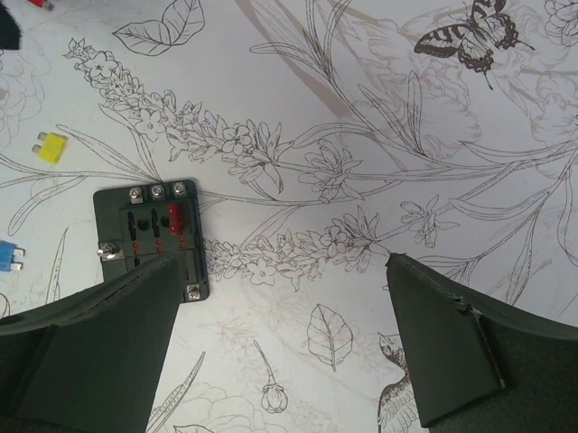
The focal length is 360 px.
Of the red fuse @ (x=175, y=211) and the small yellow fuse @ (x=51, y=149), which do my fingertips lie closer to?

red fuse

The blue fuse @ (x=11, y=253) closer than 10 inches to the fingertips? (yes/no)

yes

